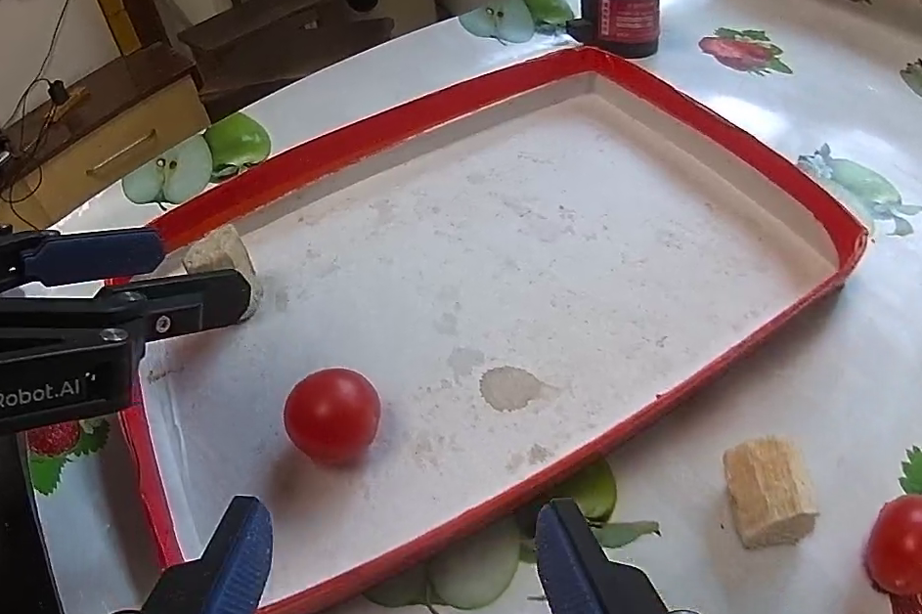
1. To get to the red-rimmed white tray at [708, 123], does the red tomato at [331, 416] need to travel up or down in the frame?
up
2. Moving the red-rimmed white tray at [708, 123] horizontally to reach the red tomato at [331, 416]: right or left?
left
3. width of the red tomato at [331, 416] more than 20 mm? Answer yes or no.
yes
